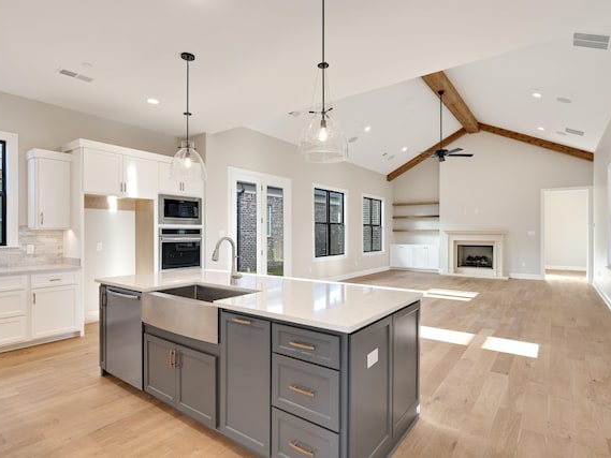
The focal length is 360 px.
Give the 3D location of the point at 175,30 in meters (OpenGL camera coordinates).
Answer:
(-1.06, 1.62, -2.92)

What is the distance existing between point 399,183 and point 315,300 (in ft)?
32.4

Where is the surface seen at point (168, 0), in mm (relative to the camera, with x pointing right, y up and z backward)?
(-970, 1616, -2535)

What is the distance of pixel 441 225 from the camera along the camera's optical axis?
10.2m

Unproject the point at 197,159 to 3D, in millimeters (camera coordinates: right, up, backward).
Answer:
(-1016, 655, -3362)

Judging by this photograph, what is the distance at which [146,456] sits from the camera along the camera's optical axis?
79.8 inches

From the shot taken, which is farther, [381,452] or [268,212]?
[268,212]

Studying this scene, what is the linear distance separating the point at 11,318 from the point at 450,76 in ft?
24.3

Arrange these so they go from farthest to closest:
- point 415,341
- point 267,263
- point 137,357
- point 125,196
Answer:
1. point 267,263
2. point 125,196
3. point 137,357
4. point 415,341

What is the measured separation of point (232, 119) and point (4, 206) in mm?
2906

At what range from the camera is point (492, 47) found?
3.20m

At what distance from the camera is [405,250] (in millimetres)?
11034

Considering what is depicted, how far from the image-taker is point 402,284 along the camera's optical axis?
8.17 metres

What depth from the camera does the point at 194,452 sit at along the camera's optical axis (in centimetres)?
206

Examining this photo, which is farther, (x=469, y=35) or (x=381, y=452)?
(x=469, y=35)

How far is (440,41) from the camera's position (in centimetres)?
311

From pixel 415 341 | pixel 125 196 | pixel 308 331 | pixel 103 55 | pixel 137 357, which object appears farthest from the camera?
pixel 125 196

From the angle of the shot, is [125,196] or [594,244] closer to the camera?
[125,196]

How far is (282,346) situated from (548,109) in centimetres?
691

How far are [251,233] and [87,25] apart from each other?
408cm

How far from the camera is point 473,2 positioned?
8.43 feet

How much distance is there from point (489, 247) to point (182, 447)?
31.2ft

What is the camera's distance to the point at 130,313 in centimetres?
276
